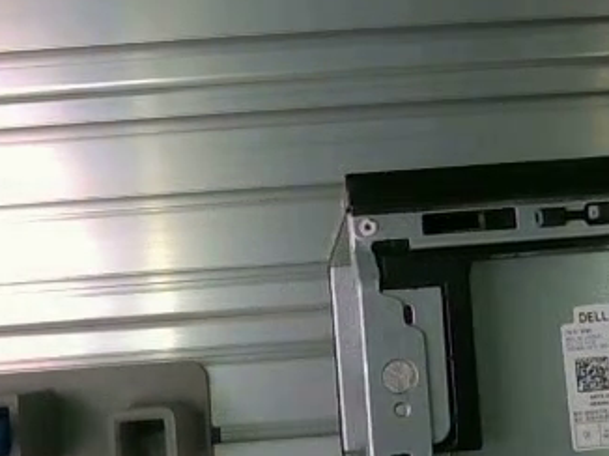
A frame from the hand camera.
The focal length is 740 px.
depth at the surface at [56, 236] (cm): 38.0
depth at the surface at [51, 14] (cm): 39.7
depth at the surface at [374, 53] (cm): 39.3
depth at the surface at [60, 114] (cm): 38.9
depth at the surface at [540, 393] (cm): 21.1
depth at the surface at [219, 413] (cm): 36.6
